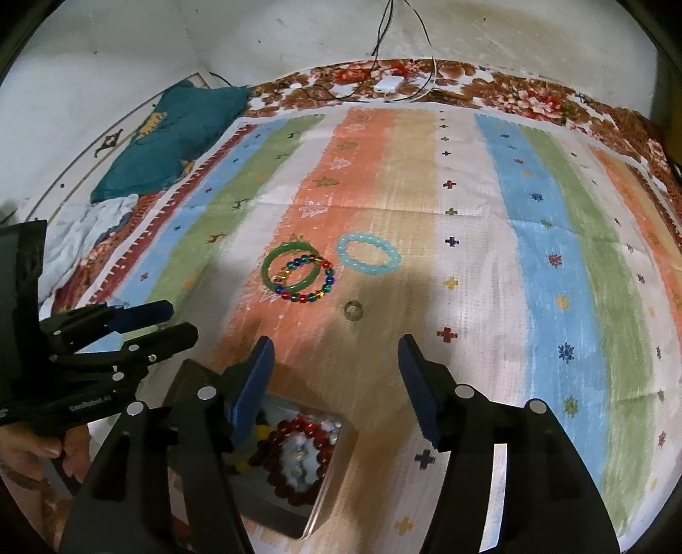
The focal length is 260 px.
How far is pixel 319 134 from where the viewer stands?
0.516 meters

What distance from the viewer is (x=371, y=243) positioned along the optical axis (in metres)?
0.305

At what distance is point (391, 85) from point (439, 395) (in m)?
0.863

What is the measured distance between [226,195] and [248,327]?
11.63 inches

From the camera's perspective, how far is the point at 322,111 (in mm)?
610

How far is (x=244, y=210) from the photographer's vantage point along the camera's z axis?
396 mm

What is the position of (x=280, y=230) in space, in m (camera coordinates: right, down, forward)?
(-0.081, -0.067, 0.350)

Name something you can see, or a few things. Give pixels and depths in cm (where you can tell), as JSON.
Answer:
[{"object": "teal cushion", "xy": [171, 137], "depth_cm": 56.8}, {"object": "dark red bead bracelet", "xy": [299, 456]}, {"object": "multicoloured bead bracelet", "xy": [318, 279]}, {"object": "green bangle", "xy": [273, 262]}, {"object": "metal box", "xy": [337, 460], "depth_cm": 13.1}, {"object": "light-blue bead bracelet", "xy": [369, 255]}]

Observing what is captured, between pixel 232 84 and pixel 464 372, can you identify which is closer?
pixel 464 372

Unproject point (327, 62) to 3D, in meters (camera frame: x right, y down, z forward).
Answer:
(-0.047, -0.844, 0.760)

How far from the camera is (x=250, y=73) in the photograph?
2.775ft

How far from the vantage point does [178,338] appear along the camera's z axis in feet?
0.457

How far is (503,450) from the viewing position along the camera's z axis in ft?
0.482

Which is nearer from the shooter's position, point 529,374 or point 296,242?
point 529,374

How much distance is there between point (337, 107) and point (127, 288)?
655 millimetres

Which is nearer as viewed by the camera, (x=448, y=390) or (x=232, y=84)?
(x=448, y=390)

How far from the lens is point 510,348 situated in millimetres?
198

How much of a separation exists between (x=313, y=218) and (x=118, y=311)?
0.876 ft
